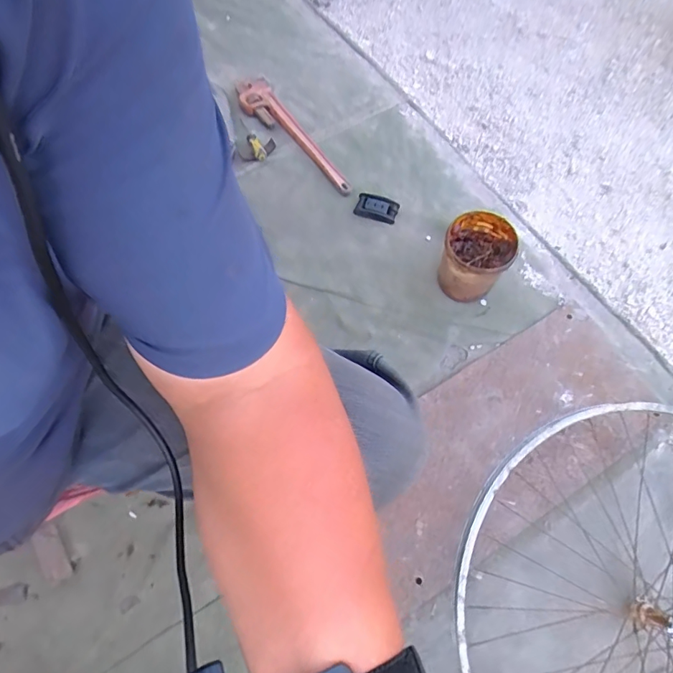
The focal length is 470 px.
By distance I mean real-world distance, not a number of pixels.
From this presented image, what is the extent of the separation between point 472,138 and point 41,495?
42.72 inches

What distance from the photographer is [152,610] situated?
27.78 inches

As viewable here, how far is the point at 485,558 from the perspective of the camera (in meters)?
0.713

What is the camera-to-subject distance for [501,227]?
832mm

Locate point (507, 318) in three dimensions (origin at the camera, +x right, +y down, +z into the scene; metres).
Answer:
(0.319, -0.034, 0.877)

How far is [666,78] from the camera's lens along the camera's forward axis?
1.035 meters

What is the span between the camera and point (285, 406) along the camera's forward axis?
248 mm

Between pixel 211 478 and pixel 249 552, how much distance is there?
0.044 meters

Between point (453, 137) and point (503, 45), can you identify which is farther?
point (503, 45)

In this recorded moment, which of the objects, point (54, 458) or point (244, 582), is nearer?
point (244, 582)

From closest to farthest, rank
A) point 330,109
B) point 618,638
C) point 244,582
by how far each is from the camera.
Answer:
point 244,582 < point 618,638 < point 330,109

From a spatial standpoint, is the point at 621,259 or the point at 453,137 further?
the point at 453,137

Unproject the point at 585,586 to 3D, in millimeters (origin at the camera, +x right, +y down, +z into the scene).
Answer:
(357, 358, 673)

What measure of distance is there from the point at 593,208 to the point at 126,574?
1.097 meters

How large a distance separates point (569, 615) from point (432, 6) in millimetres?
1425

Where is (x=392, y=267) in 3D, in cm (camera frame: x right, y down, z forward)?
(10.8, -13.4, 91.8)

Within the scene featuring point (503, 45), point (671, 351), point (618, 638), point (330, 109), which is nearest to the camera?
point (618, 638)

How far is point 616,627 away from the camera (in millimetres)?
668

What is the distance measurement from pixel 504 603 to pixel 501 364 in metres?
0.375

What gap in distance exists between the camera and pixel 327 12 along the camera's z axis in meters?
1.239

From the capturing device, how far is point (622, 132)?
3.432 ft

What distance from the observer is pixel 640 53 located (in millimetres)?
1047

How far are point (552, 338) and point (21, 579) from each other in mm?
943
